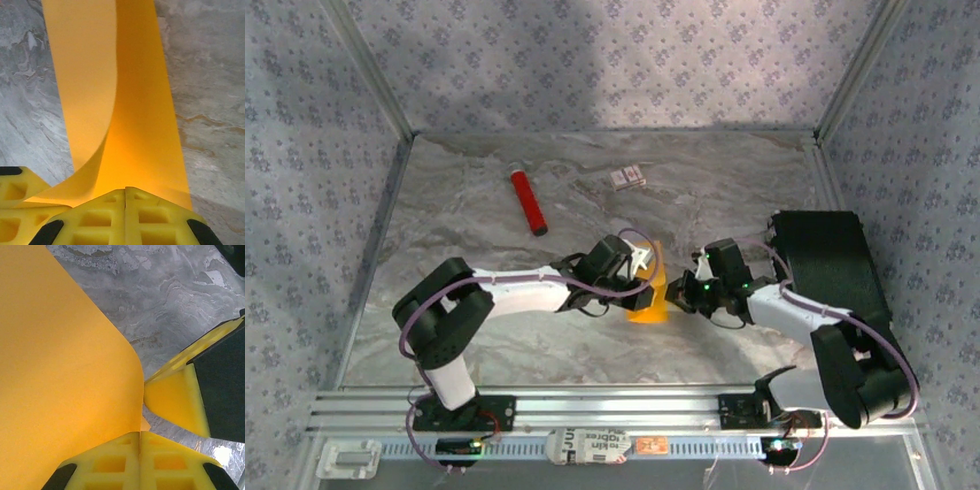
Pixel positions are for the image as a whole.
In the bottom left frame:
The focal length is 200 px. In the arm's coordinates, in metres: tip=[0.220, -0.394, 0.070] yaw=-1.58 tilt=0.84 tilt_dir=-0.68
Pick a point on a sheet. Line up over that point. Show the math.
Sheet: at (36, 373)
Going straight down, the gripper lands at: (95, 430)
Error right in the image ≈ -0.039 m
Error up in the image ≈ 0.036 m
Image right, in the arm's axes = (cos(yaw), sin(yaw)) = (cos(-1.58), sin(-1.58)) = (-0.009, -1.000)
Image up, in the arm's axes = (-sin(yaw), cos(yaw)) = (1.000, -0.009)
Move = error right * image right + error up * image up = -0.039 * (-0.009, -1.000) + 0.036 * (1.000, -0.009) = (0.036, 0.039) m
New position = tip + move = (0.220, -0.394) + (0.036, 0.039) = (0.256, -0.355) m
Distance to move = sqrt(0.036^2 + 0.039^2) = 0.053 m
Lined up to begin with (within 0.02 m)? 0.053 >= 0.02, so no
